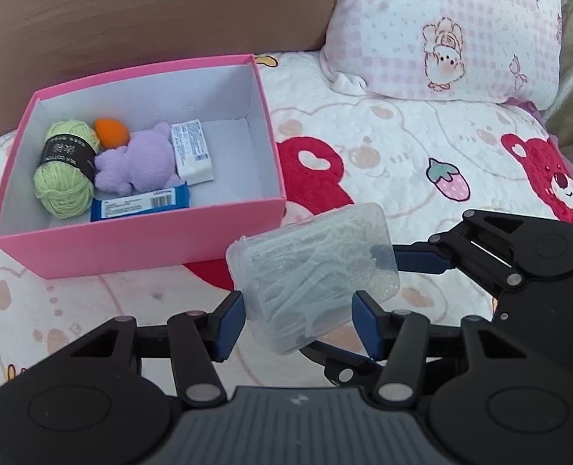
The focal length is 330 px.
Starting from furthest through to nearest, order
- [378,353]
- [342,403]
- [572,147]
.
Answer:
[572,147]
[378,353]
[342,403]

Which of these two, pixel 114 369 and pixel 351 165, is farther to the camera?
pixel 351 165

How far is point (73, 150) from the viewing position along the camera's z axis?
0.308 m

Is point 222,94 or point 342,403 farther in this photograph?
point 222,94

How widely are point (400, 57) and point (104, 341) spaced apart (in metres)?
0.536

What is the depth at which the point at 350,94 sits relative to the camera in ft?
1.591

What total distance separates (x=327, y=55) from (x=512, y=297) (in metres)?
0.481

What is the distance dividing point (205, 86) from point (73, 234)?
0.239 m

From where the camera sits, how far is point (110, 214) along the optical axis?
0.330 meters

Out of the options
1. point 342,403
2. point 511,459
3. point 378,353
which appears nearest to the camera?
point 511,459

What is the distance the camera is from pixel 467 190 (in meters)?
0.434

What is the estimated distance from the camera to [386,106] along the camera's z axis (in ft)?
1.591

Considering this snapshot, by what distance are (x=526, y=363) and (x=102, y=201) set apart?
1.279 feet

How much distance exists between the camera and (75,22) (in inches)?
12.42

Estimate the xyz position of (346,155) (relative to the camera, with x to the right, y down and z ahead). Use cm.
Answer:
(8.3, -10.6, 43.8)

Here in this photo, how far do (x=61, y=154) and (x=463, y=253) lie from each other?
390mm

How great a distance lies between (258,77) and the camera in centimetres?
32.8

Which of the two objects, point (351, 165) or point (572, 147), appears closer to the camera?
point (351, 165)

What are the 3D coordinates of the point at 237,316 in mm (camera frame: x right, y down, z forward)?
(-20, 34, 128)

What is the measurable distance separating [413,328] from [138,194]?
329mm

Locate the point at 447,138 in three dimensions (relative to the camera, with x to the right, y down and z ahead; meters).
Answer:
(0.263, -0.153, 0.476)

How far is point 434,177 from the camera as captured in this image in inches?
17.25

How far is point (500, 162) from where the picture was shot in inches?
18.46
